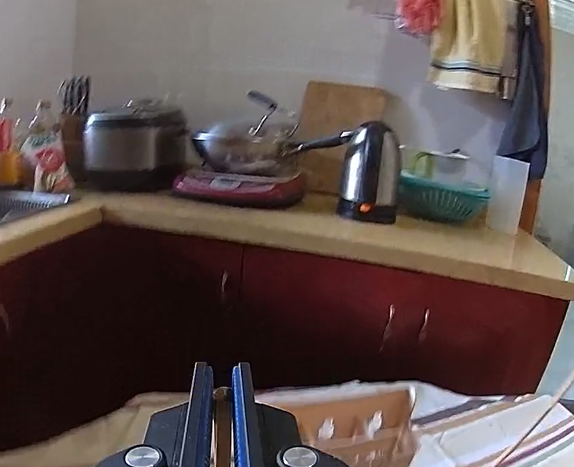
How far away from the viewer does the spot at (557, 112) sit in centimetres? No need to be exact. Leave out the unit. 128
How far away from the viewer does the spot at (104, 409) sit in centimetres? No need to be exact. Leave out the unit. 100
How far away from the viewer does the spot at (227, 246) sit in centimetres? No need to be exact. Leave out the unit. 88
How far away from the viewer does the spot at (517, 189) sit in centimetres? No need to be exact. Leave out the unit. 105
How far away from the viewer does the spot at (461, 148) sit in centimetres? No need to be exact. Leave out the unit. 126
How far away from the viewer does the spot at (33, 164) sit in centimetres? No need to be exact. Leave out the unit. 100
